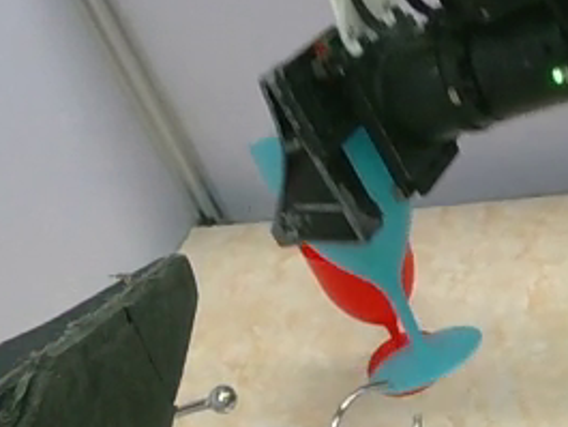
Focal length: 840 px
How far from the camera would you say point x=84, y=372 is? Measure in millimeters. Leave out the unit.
112

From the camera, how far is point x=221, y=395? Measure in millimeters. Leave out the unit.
428

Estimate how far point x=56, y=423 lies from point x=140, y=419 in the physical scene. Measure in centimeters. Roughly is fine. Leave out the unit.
3

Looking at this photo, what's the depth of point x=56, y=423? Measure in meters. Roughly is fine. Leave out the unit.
0.11

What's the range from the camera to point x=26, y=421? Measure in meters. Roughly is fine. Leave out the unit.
0.10

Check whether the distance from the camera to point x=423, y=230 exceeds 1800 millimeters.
Nope.

